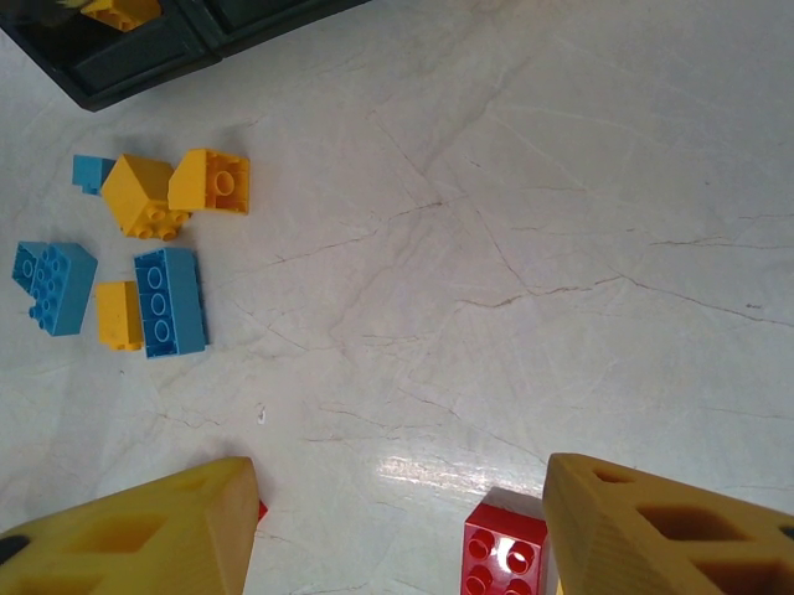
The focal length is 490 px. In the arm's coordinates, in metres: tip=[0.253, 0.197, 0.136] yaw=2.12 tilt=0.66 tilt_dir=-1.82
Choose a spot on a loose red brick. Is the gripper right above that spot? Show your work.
Loose red brick: pixel (505, 558)
Where the gripper would land: (542, 380)
Error right in the image ≈ -0.011 m
Error up in the image ≈ -0.068 m
Image right, in the arm's axes = (cos(yaw), sin(yaw)) = (cos(2.12), sin(2.12)) = (-0.522, 0.853)
Image up, in the arm's axes = (-sin(yaw), cos(yaw)) = (-0.853, -0.522)
Move = error right · image right + error up · image up = -0.011 · (-0.522, 0.853) + (-0.068) · (-0.853, -0.522) = (0.064, 0.026) m
Target = tip + move = (0.253, 0.197) + (0.064, 0.026) = (0.317, 0.223) m
Distance to move = √(0.064² + 0.026²) = 0.069 m
Lined up (within 0.02 m)? 0.069 ≥ 0.02, so no
